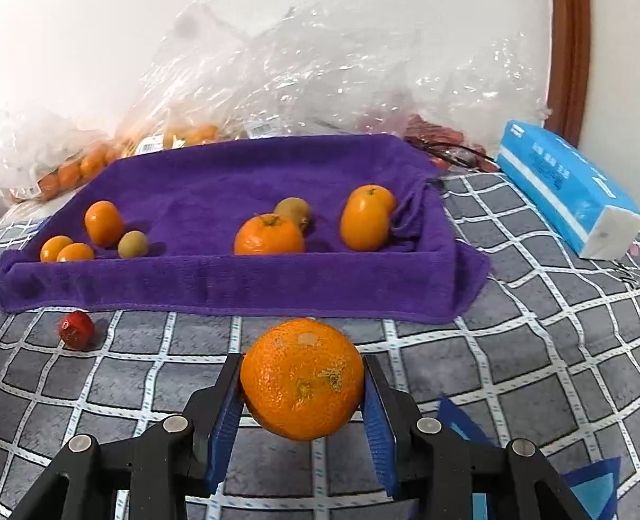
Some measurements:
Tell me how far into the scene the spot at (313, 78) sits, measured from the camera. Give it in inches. 12.3 inches
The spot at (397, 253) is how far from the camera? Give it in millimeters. 165 millimeters
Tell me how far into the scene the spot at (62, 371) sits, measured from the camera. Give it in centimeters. 14.3 centimeters
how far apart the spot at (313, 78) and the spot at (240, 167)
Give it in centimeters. 12.6 centimeters
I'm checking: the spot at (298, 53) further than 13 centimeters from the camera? yes
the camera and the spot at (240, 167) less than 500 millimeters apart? yes
